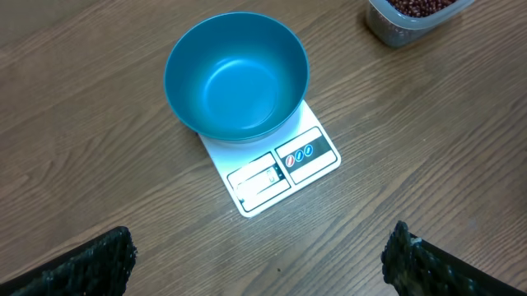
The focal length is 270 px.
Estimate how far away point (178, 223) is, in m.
0.355
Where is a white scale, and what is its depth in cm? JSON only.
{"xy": [268, 167], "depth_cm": 35.4}
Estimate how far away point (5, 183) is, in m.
0.384
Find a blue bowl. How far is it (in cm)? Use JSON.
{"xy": [236, 71], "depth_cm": 37.4}
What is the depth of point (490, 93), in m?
0.388
